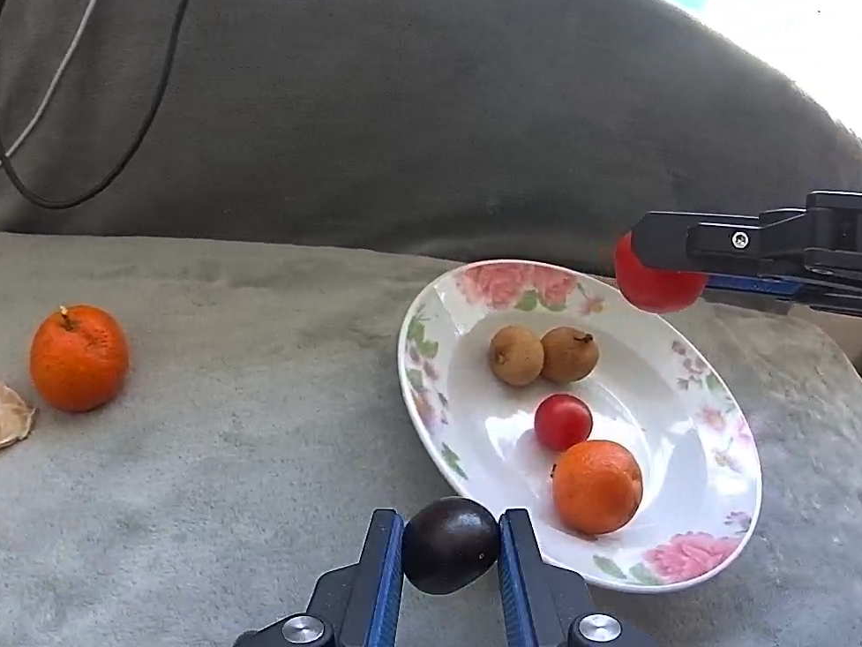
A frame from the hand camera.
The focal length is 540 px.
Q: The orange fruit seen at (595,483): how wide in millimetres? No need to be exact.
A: Around 35 millimeters, I'd say.
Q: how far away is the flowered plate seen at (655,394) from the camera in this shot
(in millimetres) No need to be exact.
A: Estimated at 272 millimeters.
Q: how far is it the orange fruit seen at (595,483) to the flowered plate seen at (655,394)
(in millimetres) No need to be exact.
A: Straight line: 102 millimeters.
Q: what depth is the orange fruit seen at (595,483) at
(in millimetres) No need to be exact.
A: It's 191 millimeters away.
